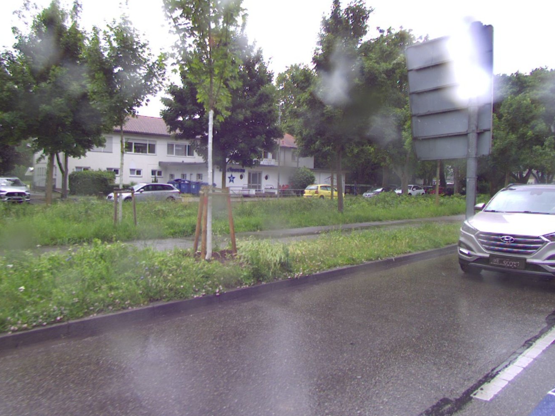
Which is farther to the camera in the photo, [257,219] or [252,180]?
[252,180]

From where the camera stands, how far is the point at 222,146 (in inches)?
913

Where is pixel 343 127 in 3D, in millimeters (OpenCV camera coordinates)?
(2586, -3095, 16854)

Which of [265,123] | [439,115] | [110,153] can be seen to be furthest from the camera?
[110,153]

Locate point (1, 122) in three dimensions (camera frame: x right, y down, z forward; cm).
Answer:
(-1062, -316, 1480)

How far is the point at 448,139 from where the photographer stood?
1598 centimetres

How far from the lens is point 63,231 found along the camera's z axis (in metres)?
9.56

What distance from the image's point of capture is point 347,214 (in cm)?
1736

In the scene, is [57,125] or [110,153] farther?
[110,153]

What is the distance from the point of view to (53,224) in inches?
384

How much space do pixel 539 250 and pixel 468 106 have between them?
9617 mm

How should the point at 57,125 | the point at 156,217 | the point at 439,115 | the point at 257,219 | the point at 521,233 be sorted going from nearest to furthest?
1. the point at 521,233
2. the point at 156,217
3. the point at 257,219
4. the point at 439,115
5. the point at 57,125

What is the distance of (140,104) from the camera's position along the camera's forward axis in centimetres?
1121

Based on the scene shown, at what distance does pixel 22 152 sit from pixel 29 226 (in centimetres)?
2745

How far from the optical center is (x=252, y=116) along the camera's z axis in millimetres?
22808

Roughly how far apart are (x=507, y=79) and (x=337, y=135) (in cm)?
4098

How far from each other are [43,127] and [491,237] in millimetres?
16848

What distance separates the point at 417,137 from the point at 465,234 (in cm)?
989

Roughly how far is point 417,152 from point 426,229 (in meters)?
5.38

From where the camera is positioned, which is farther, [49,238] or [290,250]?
[49,238]

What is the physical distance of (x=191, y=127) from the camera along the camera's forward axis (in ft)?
68.7

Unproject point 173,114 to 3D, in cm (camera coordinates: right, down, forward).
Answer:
(-553, -481, 2151)

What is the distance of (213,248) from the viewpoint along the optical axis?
25.5 feet
